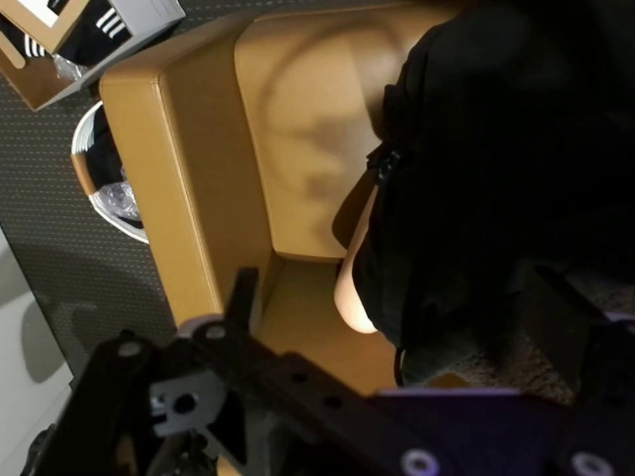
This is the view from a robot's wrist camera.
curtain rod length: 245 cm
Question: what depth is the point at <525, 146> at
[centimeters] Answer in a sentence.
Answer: The camera is 37.1 cm from the point at <525, 146>.

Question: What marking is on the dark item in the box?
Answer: White stripes

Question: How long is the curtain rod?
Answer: The curtain rod is 245 cm long.

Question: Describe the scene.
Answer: A tan, leather-like armchair is seen from above at a tilted angle, with a large black fabric item resting on it. A box and a round white basket holding dark items sit on a dark carpet beside it. Black mechanical parts fill the bottom of the view.

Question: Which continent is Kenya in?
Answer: Kenya is in Africa.

